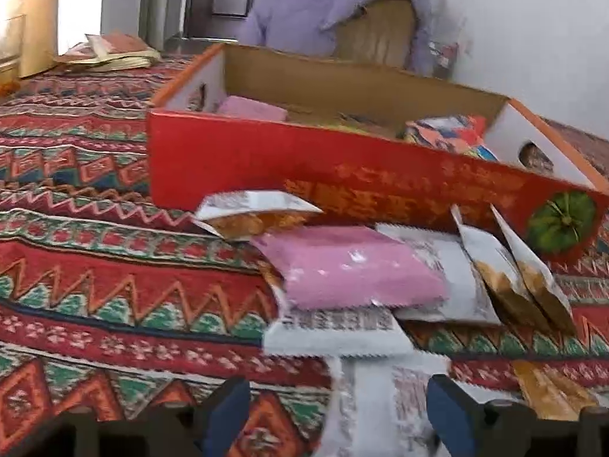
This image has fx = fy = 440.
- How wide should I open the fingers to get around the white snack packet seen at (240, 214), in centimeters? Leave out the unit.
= 2.2
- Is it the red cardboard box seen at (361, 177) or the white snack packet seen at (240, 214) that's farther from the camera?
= red cardboard box
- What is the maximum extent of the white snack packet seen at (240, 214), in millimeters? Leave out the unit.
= 63
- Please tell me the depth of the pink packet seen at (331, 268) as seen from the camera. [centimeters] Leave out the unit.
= 19.0
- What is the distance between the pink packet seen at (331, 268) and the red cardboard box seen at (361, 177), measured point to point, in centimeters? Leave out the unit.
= 8.9
